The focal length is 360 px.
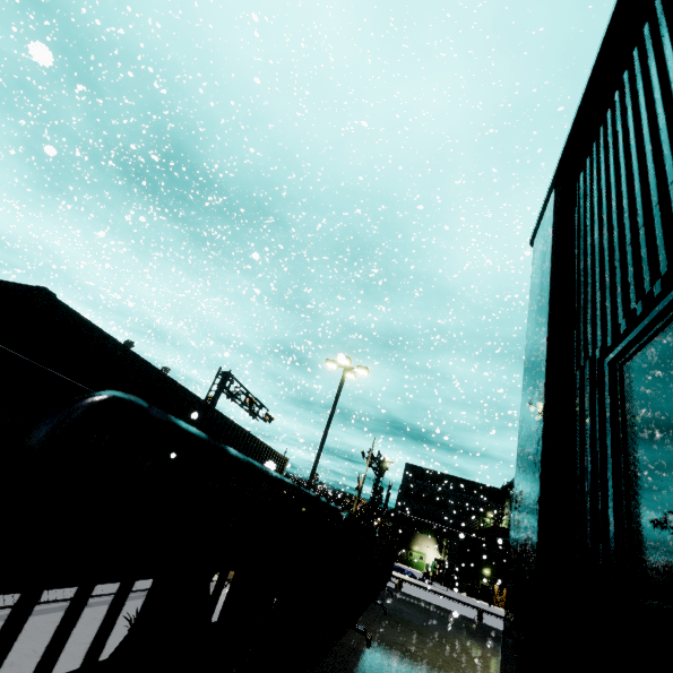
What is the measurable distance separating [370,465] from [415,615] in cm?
2831

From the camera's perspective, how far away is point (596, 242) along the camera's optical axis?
3086mm

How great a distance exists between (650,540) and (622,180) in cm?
248

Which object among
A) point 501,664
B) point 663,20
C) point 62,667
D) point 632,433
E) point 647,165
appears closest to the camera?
point 632,433

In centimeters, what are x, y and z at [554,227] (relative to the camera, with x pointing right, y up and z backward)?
(236, 118, -389)

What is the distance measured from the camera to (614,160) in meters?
3.00

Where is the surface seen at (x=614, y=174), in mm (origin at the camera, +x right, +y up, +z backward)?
(2276, 1326, -2939)

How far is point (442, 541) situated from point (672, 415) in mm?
65180

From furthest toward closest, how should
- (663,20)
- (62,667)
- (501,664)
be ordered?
(62,667) → (501,664) → (663,20)

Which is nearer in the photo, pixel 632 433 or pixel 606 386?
pixel 632 433

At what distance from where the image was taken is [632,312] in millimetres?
2213

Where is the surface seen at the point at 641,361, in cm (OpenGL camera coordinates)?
(192, -15, -226)

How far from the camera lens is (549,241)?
13.0 feet

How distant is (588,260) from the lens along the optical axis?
3.21 metres

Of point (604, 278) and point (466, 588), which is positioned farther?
point (466, 588)

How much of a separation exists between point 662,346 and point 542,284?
198cm

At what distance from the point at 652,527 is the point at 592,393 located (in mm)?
968

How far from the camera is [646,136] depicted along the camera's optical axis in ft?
8.08

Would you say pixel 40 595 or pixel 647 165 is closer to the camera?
pixel 40 595

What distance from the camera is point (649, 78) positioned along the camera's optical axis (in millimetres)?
2575

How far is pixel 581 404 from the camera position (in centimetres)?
278

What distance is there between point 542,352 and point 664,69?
218 centimetres

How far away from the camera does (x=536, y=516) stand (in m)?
2.68
